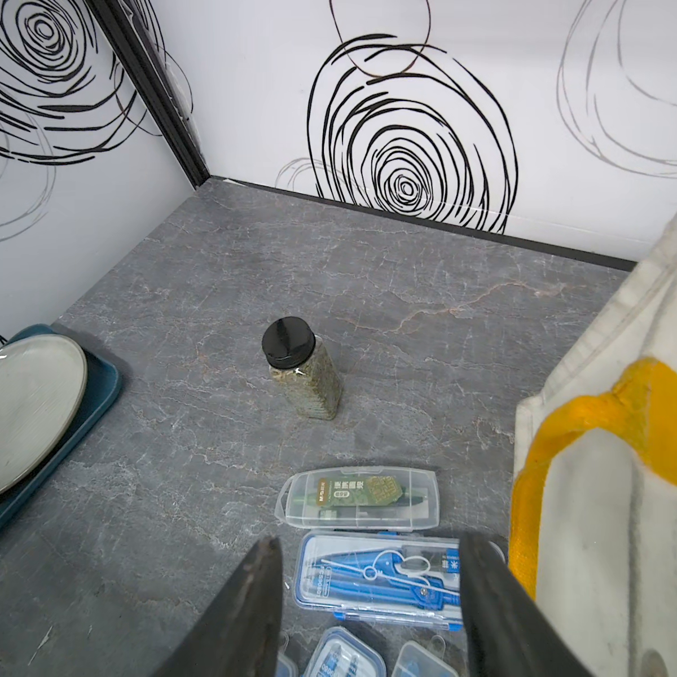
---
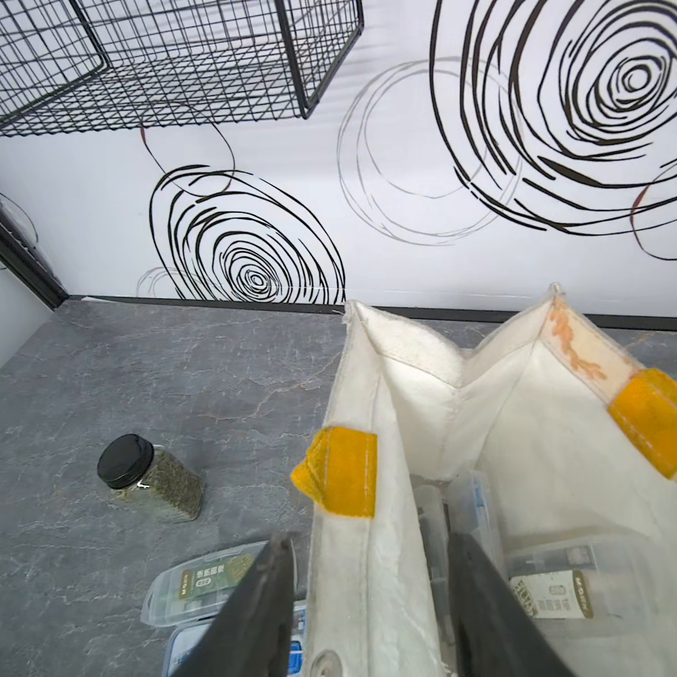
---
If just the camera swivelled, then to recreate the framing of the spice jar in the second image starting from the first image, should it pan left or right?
right
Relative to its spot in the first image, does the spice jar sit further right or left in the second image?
left
